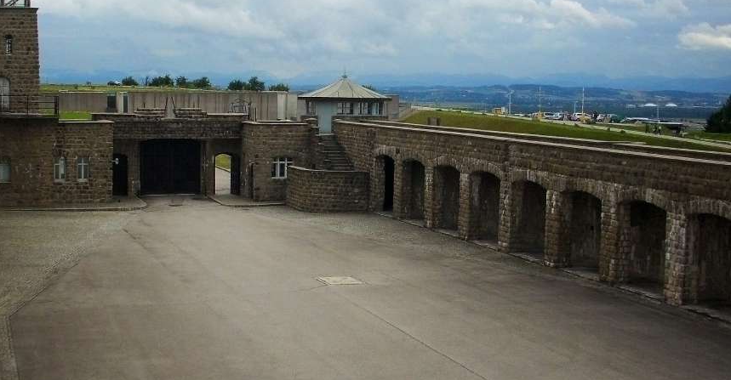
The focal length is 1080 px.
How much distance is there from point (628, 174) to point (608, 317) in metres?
3.96

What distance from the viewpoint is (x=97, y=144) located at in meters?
37.7

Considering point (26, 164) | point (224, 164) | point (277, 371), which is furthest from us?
point (224, 164)

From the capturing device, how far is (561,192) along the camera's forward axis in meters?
26.1

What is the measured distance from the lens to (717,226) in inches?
882

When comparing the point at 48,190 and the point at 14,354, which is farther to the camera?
the point at 48,190

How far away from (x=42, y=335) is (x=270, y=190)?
23.0m

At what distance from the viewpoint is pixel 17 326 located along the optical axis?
18.2 metres

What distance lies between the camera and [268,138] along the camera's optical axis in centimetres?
4039

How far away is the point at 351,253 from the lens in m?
27.9

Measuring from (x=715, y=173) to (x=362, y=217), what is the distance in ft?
56.0

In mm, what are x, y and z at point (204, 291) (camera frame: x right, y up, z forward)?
(-3333, -2099, 22175)

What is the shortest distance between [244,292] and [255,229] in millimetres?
9885

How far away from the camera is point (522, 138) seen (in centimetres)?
3008

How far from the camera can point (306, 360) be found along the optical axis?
16.8 metres

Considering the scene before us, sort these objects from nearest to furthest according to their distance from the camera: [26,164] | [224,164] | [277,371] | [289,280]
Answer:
[277,371], [289,280], [26,164], [224,164]

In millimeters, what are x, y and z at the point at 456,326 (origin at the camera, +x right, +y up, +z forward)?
(1645, -2464, 19554)

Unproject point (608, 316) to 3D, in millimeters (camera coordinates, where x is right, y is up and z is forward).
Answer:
(4627, -2425, 20802)

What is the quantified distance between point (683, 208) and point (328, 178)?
17.5 metres

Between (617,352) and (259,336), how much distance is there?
5.98 meters

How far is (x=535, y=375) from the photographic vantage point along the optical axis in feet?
53.8

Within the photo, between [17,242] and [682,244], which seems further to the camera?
[17,242]

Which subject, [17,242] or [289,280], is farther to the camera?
[17,242]
